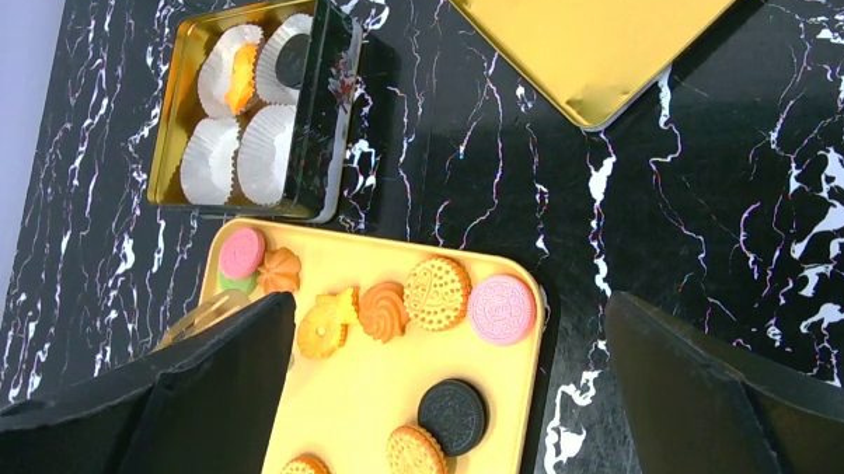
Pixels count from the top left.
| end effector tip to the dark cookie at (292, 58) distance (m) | 0.368 |
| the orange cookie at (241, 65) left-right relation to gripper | left |
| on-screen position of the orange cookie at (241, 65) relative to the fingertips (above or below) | above |
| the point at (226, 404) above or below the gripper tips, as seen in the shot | below |
